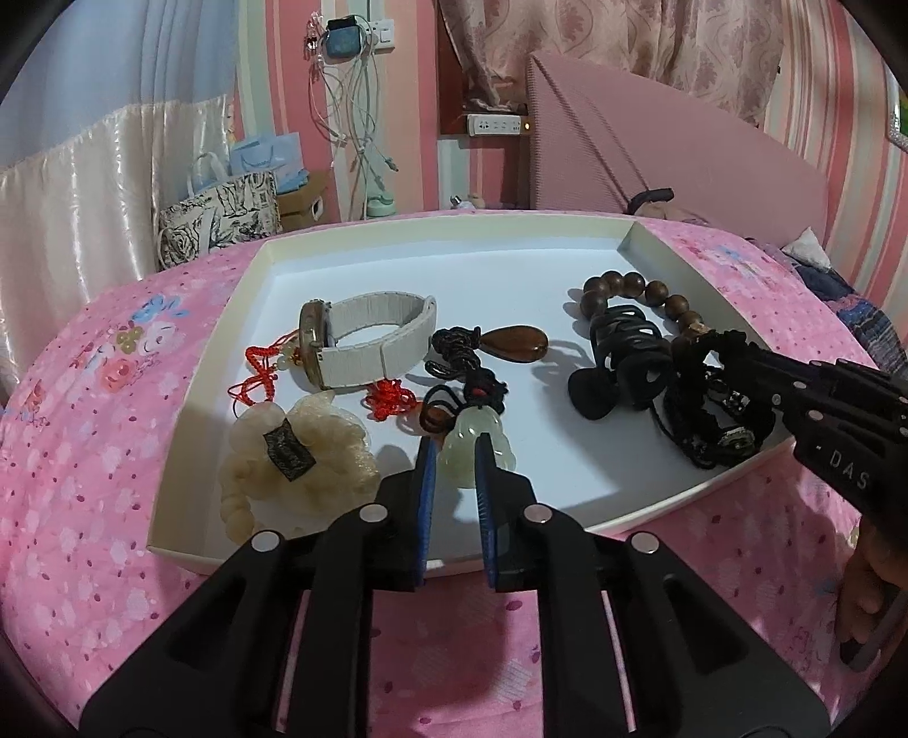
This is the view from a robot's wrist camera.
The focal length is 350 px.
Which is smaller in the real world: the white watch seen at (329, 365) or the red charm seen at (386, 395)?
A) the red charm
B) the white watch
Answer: A)
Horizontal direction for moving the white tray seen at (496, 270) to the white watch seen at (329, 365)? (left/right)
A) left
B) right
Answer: A)
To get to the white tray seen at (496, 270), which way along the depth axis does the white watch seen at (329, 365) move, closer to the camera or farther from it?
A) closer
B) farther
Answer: B)
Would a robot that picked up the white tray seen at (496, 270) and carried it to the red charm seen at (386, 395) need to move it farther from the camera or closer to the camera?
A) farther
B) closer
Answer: B)
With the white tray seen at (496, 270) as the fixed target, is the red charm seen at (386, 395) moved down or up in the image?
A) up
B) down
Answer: A)
